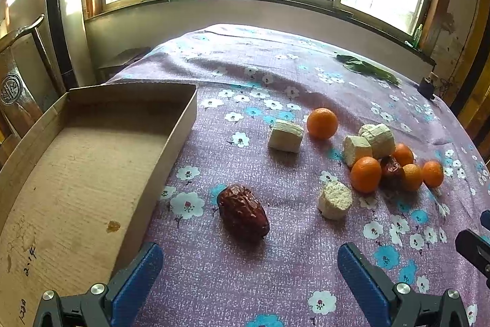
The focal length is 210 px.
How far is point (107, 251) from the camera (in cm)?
11.9
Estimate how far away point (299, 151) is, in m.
0.211
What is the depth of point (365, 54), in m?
0.968
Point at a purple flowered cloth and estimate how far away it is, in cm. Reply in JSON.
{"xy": [229, 318], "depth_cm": 11.3}
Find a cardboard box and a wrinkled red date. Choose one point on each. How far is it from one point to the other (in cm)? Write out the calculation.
Cardboard box: at (103, 179), depth: about 15.3 cm
Wrinkled red date: at (242, 213), depth: about 13.8 cm
Difference across the image: about 12.9 cm
Depth difference = 15.3 - 13.8 = 1.5 cm
Straight-line distance = sqrt(difference across the image^2 + depth difference^2) = sqrt(12.9^2 + 1.5^2) = 13.0 cm
